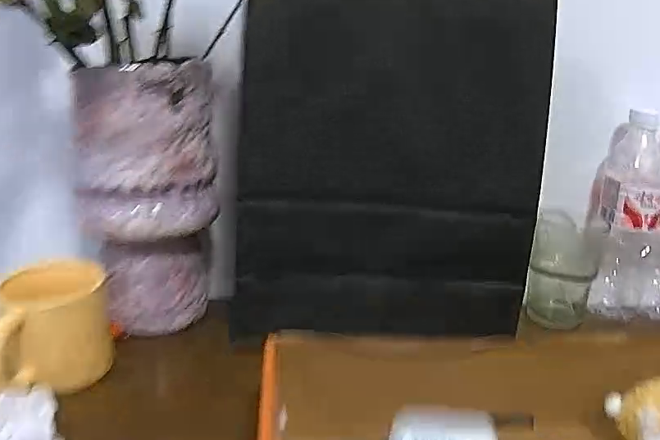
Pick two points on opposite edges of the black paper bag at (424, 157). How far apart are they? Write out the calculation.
Actual span ≈ 24.6 cm
Edge pixels: (238, 145), (542, 166)
Span in the image = √((542 − 238)² + (166 − 145)²) = 305 px
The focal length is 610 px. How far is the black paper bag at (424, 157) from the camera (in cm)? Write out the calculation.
Distance = focal length × actual span ÷ span in the image = 610 × 24.6 ÷ 305 = 49.2 cm
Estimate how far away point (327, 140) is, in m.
0.469
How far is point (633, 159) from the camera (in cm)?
55.9
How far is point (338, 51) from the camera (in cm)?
44.5
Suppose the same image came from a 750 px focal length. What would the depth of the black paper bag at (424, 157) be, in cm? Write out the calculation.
Distance = focal length × actual span ÷ span in the image = 750 × 24.6 ÷ 305 = 60.5 cm
